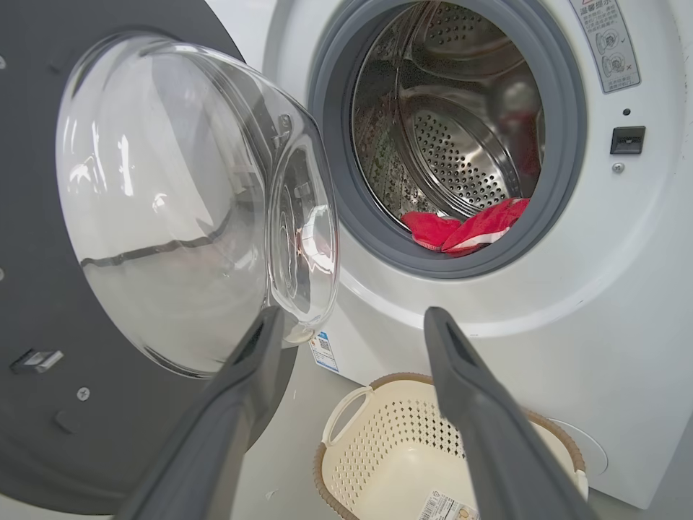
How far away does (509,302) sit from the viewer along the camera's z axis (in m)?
0.414

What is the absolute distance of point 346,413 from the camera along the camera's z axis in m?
0.494

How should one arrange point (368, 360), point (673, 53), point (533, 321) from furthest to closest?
point (368, 360)
point (533, 321)
point (673, 53)

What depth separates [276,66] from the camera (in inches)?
18.31

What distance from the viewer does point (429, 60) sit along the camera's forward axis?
2.166ft

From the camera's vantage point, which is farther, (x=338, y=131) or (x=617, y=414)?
(x=338, y=131)

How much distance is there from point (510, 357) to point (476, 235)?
0.155 meters

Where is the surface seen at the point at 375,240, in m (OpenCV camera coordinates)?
(0.040, -0.028, 0.514)

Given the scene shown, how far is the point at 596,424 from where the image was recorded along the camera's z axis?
0.396 meters

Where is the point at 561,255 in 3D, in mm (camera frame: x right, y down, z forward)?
(216, -5, 353)

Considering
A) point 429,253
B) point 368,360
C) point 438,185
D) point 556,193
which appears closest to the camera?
point 556,193

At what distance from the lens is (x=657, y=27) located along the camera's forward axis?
0.231 m

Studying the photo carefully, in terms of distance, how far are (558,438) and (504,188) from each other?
46.0 cm

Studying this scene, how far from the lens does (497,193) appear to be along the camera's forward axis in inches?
27.76

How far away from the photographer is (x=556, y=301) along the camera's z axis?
14.67 inches

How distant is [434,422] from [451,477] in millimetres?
77

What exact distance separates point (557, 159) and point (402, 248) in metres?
0.231

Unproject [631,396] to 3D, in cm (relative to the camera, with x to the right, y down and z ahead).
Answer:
(29.3, 14.1, 35.6)

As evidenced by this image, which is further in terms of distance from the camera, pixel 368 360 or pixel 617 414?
pixel 368 360

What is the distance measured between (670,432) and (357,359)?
432 mm

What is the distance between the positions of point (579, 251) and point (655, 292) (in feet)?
0.224

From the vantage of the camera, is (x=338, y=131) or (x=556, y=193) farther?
(x=338, y=131)

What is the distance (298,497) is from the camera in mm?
536
